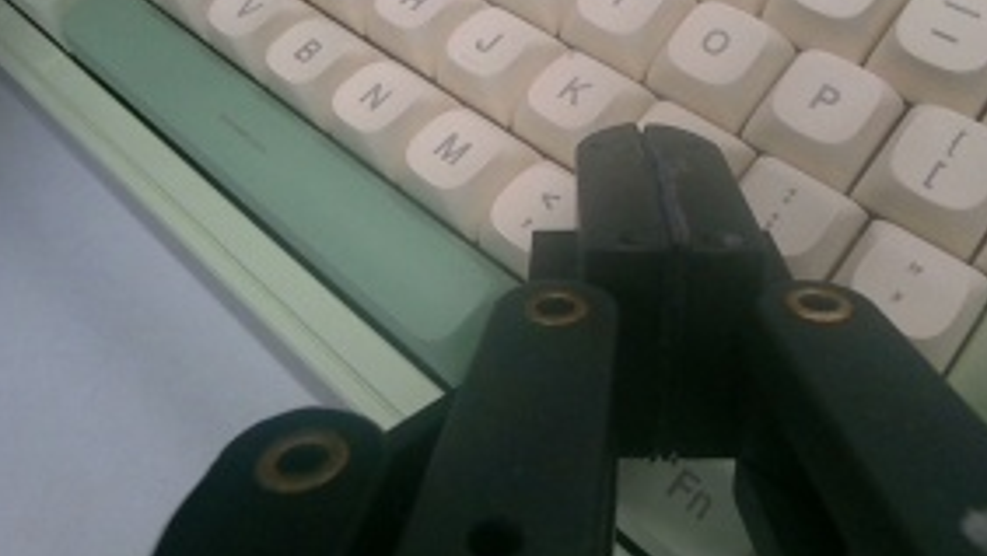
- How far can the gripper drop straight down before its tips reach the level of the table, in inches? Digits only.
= 1.0
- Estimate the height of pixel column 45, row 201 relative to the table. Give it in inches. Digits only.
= 0.0
